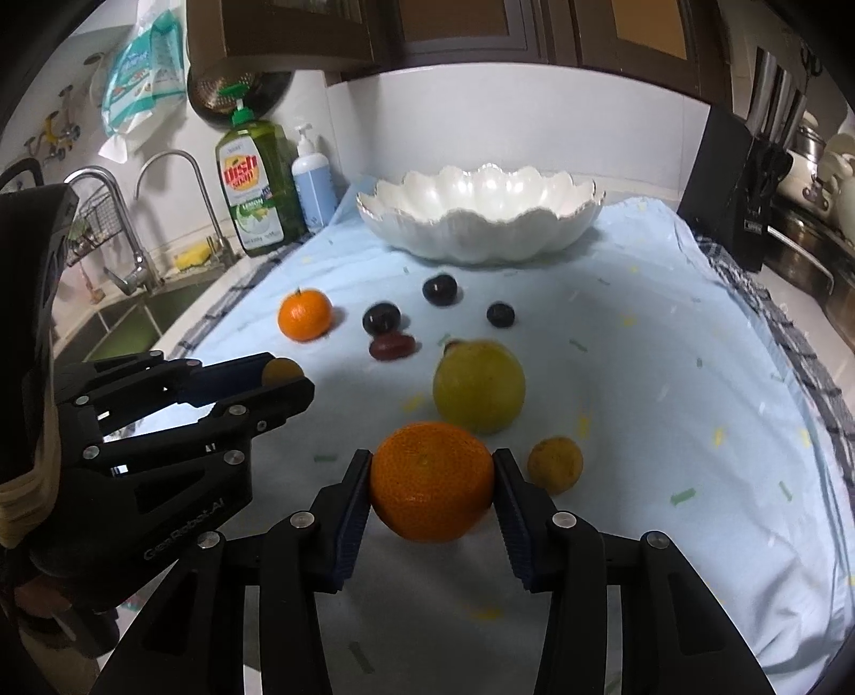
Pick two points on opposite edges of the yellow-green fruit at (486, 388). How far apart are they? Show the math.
Real size: about 4.8 cm
Opposite edges: (436, 368), (524, 403)
Size in pixels = sqrt((524 - 436)^2 + (403 - 368)^2) = 95 px
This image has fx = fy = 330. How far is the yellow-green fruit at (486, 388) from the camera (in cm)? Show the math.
Depth = focal length * real size / size in pixels = 330 * 4.8 / 95 = 16.7 cm
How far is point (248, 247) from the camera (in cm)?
45.3
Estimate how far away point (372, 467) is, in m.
0.11
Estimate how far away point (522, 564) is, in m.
0.07
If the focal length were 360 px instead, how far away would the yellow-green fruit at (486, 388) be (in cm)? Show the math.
Depth = focal length * real size / size in pixels = 360 * 4.8 / 95 = 18.2 cm
